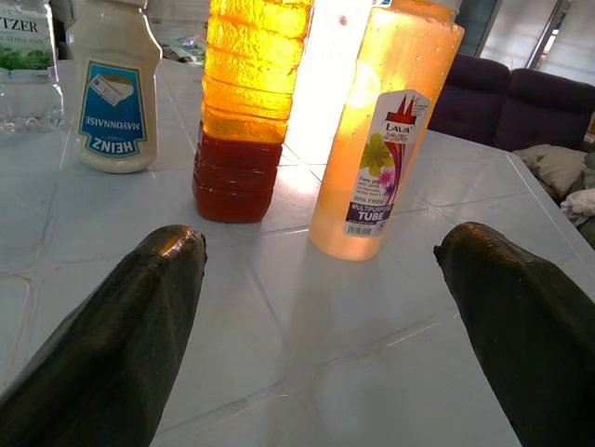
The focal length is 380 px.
Question: How far into the scene is pixel <264, 424>, counting from the camera?
(A) 74 millimetres (B) 20 millimetres (C) 38 millimetres (D) 142 millimetres
Answer: D

Question: Determine the additional camera distance of pixel <27, 114> over pixel <289, 329>.
(A) 130 millimetres (B) 46 millimetres (C) 78 millimetres (D) 218 millimetres
Answer: A

Question: For my depth test, please say which of pixel <402, 343> and pixel <442, 194> is the farther object.
(A) pixel <442, 194> (B) pixel <402, 343>
Answer: A

Question: Tell me how far it is between pixel <461, 180> and pixel <27, 114>.
(A) 228 millimetres (B) 467 millimetres
Answer: B

Question: Please tell me the depth of pixel <296, 391> as seen from the camera.
(A) 158 millimetres (B) 80 millimetres
Answer: A

